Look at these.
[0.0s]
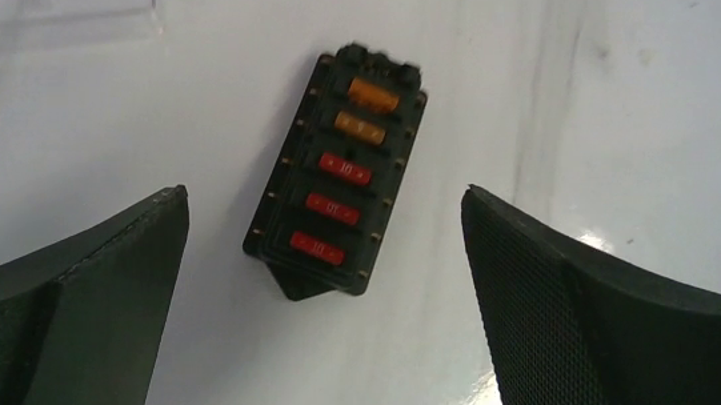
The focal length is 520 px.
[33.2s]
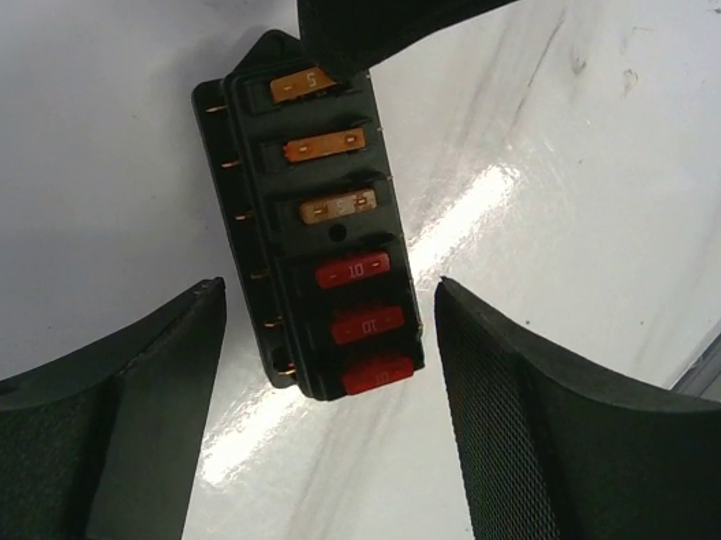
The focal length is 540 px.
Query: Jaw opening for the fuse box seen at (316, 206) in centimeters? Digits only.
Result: 4.8
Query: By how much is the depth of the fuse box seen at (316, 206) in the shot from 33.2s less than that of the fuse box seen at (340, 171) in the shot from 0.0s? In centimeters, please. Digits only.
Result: 5.4
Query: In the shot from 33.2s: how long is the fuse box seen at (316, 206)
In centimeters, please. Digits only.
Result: 10.5
